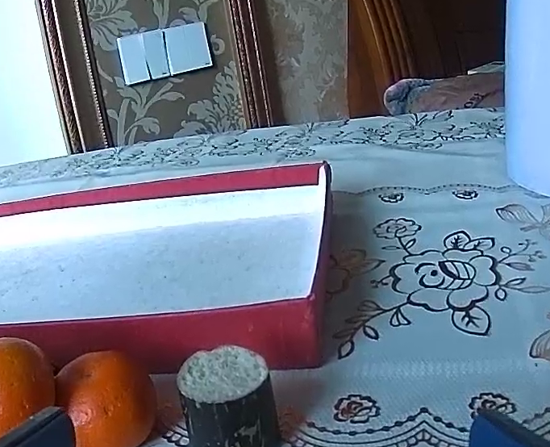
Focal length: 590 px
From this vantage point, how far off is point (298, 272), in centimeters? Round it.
29 centimeters

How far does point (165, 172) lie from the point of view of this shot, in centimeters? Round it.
51 centimeters

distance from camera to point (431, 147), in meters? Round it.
0.47 meters

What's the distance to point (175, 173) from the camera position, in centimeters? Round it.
51 centimeters

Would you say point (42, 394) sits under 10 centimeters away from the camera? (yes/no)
no

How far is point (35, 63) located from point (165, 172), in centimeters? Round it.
48 centimeters

